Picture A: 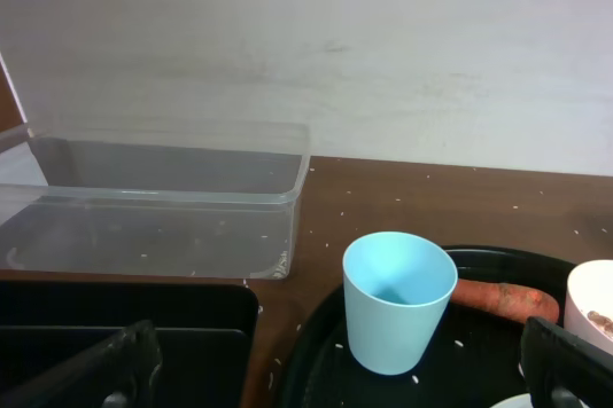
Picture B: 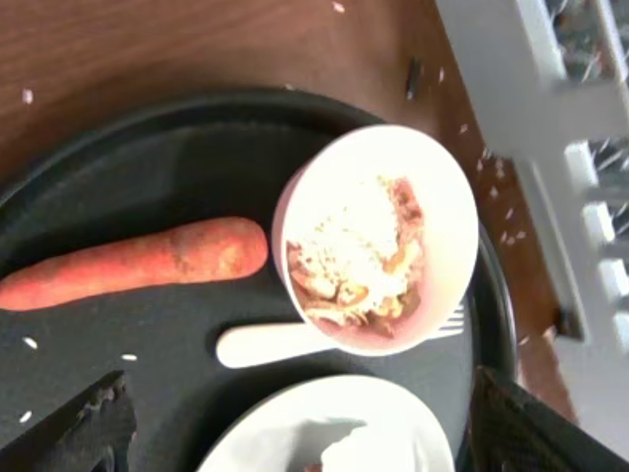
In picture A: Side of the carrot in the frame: right.
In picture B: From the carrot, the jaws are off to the right as seen in the photo.
